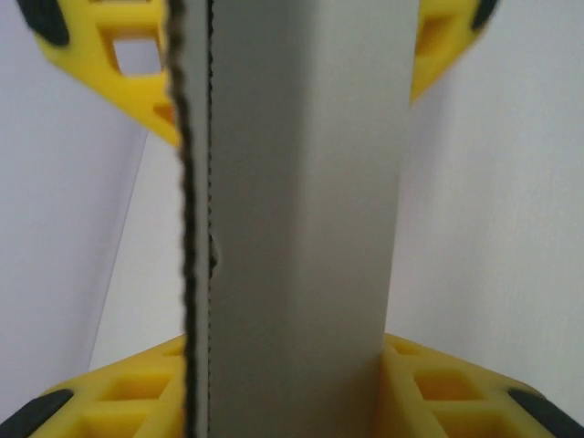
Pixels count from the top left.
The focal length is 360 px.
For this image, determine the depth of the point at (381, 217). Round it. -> About 7 cm
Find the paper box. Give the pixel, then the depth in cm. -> (301, 275), 7 cm
